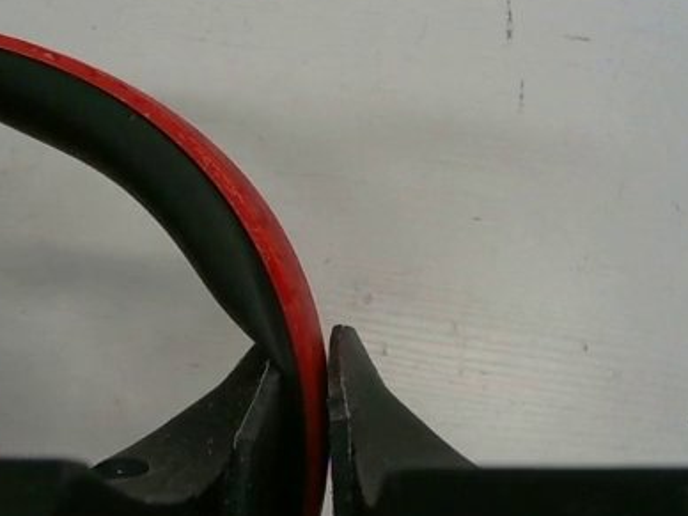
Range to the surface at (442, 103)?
308 mm.
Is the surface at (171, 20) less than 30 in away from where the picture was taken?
Yes.
